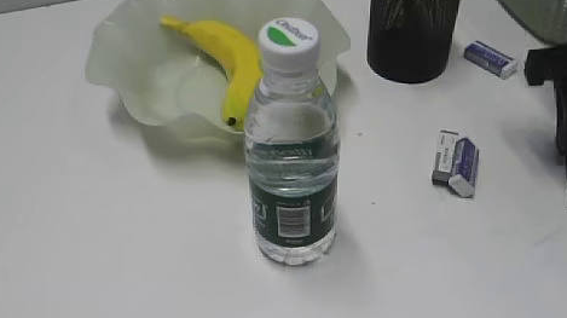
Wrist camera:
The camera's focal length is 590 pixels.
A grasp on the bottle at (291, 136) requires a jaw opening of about 5 cm.
